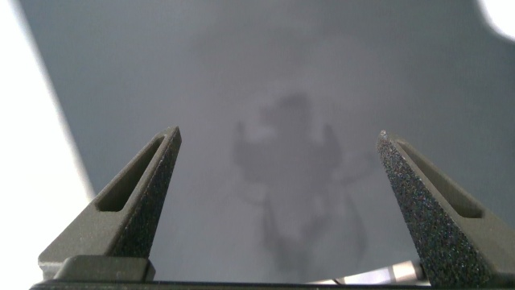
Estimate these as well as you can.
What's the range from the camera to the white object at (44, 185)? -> 14.4 inches.
